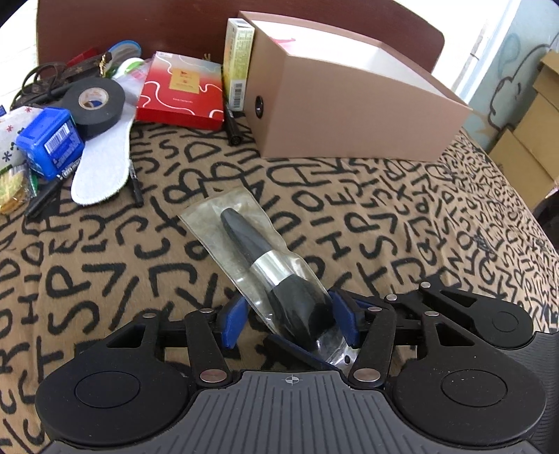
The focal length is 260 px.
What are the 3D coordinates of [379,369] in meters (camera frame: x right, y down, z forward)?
(0.025, 0.036, 0.062)

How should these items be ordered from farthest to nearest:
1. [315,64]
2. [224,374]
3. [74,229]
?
[315,64], [74,229], [224,374]

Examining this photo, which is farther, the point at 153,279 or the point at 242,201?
the point at 242,201

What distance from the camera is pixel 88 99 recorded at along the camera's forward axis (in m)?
0.192

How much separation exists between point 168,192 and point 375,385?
0.206m

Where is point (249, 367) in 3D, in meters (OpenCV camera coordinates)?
(-0.024, 0.076, 0.139)

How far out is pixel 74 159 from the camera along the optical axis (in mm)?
184

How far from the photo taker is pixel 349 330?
10.4 centimetres

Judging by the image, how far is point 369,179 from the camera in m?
0.289

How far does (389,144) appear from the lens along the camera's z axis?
307mm

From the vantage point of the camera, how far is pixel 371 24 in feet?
1.226

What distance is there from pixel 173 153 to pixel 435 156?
0.375 m

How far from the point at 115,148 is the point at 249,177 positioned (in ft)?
0.451

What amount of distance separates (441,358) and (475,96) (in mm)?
1024

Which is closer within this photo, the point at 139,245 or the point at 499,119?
the point at 139,245

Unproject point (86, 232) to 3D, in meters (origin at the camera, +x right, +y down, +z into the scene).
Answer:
(-0.158, -0.004, 0.157)

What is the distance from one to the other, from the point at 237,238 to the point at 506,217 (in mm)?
498

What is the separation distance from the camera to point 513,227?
353mm

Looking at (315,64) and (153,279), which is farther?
(315,64)

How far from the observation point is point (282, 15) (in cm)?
32.7

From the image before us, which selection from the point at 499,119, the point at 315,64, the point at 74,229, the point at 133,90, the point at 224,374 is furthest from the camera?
the point at 499,119

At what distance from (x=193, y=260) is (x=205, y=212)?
0.114 feet

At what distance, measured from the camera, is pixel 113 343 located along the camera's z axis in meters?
0.070
